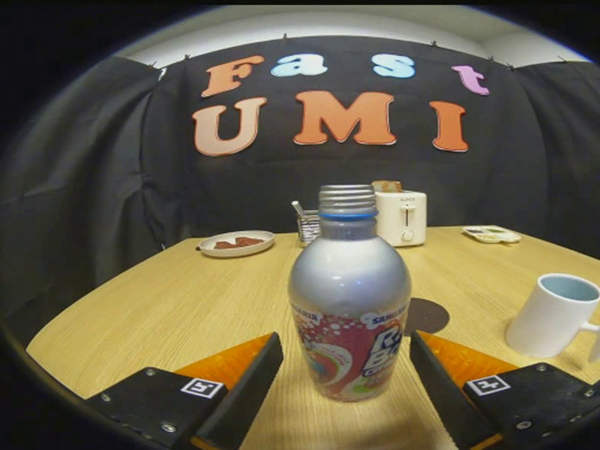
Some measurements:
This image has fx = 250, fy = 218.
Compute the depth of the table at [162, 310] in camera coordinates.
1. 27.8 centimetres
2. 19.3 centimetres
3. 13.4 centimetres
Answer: 1
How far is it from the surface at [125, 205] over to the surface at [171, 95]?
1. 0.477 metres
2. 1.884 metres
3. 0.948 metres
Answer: 1
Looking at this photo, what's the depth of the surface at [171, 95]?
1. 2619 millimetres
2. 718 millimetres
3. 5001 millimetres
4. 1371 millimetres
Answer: 2
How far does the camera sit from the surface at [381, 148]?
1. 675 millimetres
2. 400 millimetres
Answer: 1
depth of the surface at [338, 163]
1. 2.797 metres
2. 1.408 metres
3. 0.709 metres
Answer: 3
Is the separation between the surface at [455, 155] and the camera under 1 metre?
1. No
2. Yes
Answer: 2
